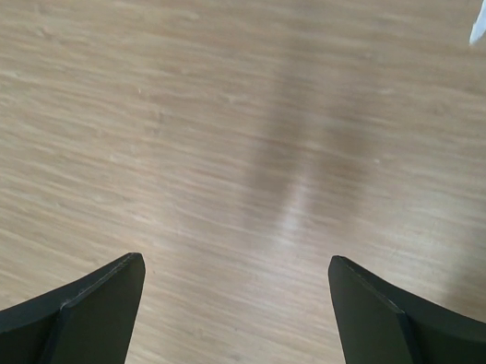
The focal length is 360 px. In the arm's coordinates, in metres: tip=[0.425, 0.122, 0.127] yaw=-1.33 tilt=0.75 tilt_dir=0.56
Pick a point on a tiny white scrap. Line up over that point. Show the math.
Tiny white scrap: pixel (477, 32)
Spot straight below the gripper: (280, 220)
Error right in the image: about 0.108 m
Error up in the image: about 0.113 m
Image right, in the arm's axes = (cos(yaw), sin(yaw)) = (cos(-1.33), sin(-1.33)) = (0.238, -0.971)
Image up, in the arm's axes = (-sin(yaw), cos(yaw)) = (0.971, 0.238)
Move = error right * image right + error up * image up = 0.108 * (0.238, -0.971) + 0.113 * (0.971, 0.238) = (0.135, -0.078) m
New position = tip + move = (0.425, 0.122) + (0.135, -0.078) = (0.560, 0.044) m
Length of the move = sqrt(0.135^2 + (-0.078)^2) = 0.156 m
Lined up already (within 0.02 m)? 0.156 >= 0.02, so no
